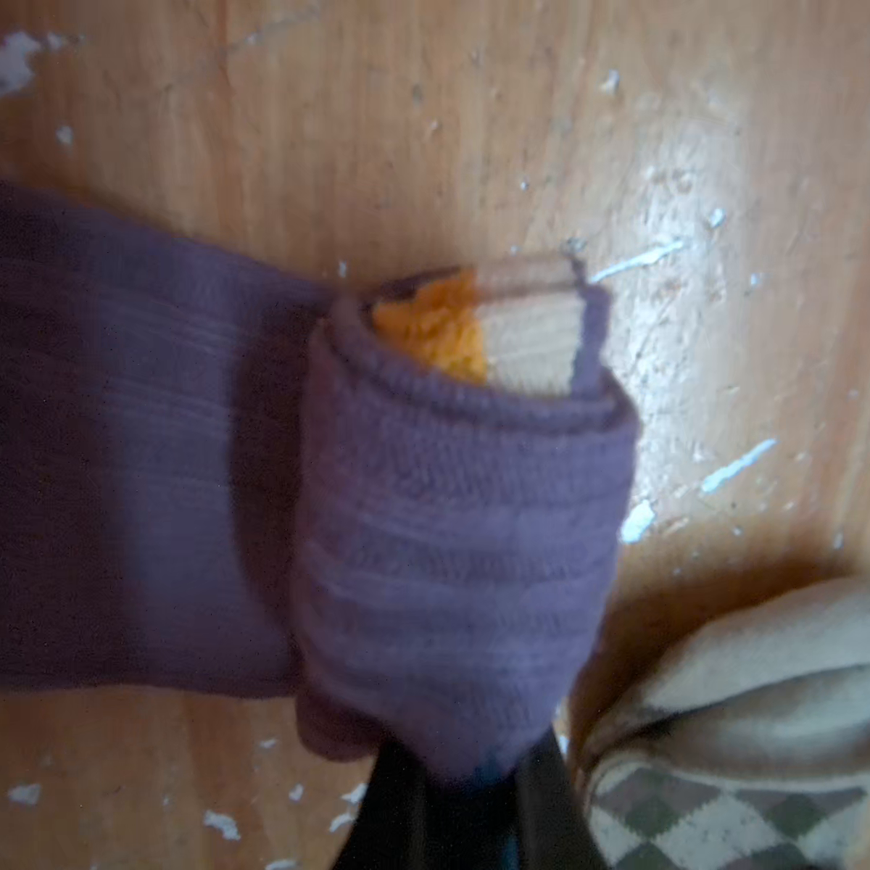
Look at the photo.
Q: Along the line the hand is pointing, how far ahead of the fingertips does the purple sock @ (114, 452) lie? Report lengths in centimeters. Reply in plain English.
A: Looking down the gripper's axis, the fingertips are behind the purple sock @ (114, 452) by 1.8 cm.
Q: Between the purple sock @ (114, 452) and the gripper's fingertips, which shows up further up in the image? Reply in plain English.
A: In the image, the purple sock @ (114, 452) appears further up.
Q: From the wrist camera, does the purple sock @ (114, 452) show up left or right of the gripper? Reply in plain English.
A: Relative to the end effector, the purple sock @ (114, 452) falls on the left.
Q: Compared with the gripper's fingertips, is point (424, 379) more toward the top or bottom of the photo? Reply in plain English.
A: Point (424, 379) is nearer the top of the photo than the gripper's fingertips.
